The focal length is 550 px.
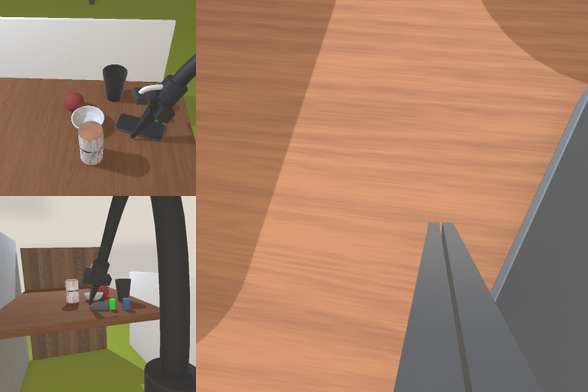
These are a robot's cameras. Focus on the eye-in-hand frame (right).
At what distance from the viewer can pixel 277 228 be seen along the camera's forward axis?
0.536 feet

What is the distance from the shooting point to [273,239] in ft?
0.535

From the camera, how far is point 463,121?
0.159 meters

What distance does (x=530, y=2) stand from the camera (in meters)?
0.161

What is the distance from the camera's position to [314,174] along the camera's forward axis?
0.538 feet

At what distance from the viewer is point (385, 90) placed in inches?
6.46

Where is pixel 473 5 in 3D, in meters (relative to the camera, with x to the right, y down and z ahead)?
(0.024, -0.057, 0.164)

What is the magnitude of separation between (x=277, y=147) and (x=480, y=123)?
6.1cm

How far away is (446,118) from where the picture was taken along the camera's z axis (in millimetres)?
160

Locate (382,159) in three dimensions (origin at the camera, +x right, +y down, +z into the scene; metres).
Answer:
(-0.003, -0.011, 0.161)

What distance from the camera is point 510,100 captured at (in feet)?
0.518

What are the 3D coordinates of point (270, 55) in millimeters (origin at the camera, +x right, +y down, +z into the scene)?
(-38, -44, 172)

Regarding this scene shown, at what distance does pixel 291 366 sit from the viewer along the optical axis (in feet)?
0.515
